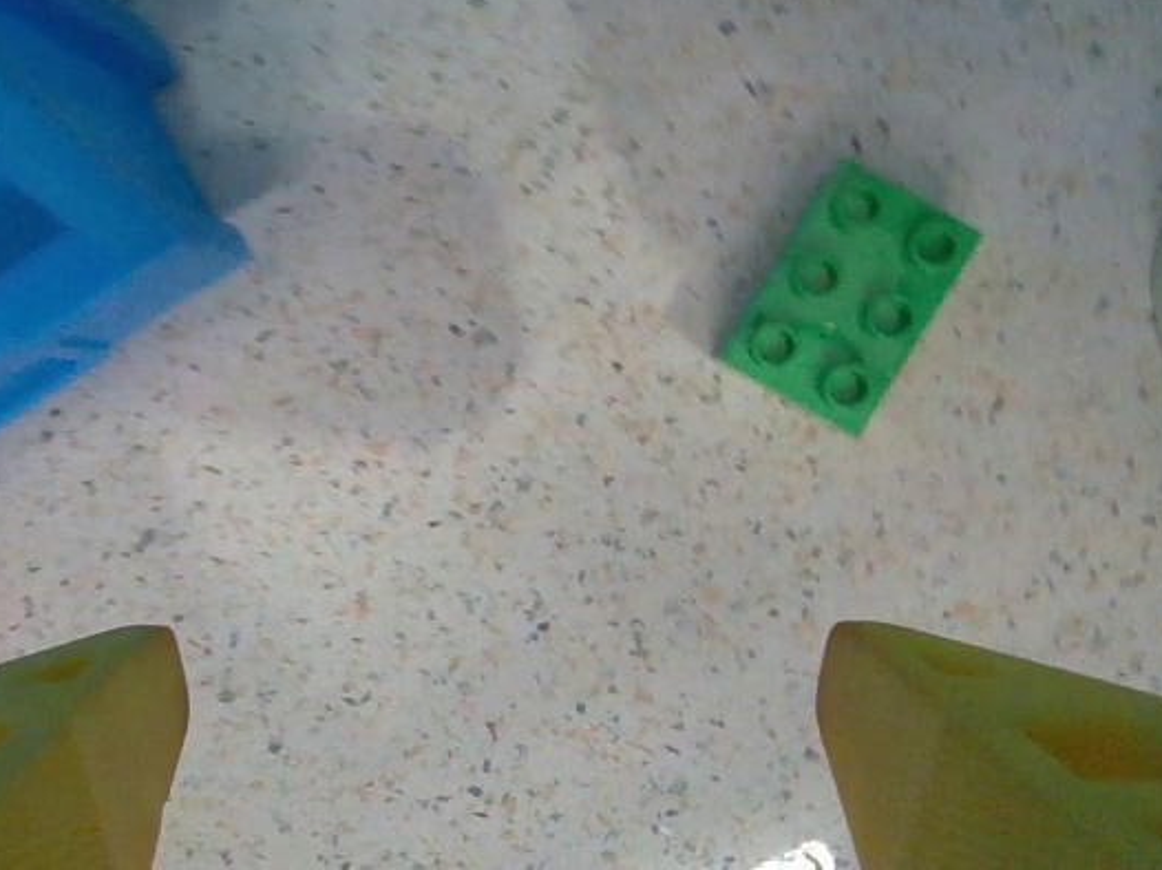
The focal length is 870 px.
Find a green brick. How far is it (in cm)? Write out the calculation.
Location: (853, 296)
Edges: (788, 398), (912, 192)
Size in the image = sqrt((912 - 788)**2 + (398 - 192)**2) = 240 px
True size ~ 4.8 cm
Distance = focal length * true size / size in the image = 870 * 4.8 / 240 = 17.4 cm
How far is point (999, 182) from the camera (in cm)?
18.7
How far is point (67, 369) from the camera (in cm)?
19.5
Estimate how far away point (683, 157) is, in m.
0.199
